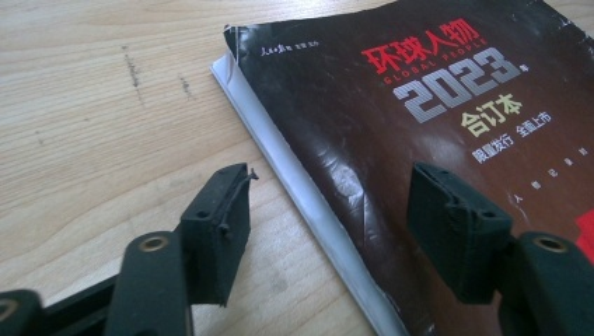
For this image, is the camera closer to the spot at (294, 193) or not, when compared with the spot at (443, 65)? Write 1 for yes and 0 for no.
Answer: 1
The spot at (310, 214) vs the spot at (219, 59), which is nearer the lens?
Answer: The spot at (310, 214) is in front.
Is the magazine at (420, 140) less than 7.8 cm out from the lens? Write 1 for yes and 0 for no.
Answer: 0
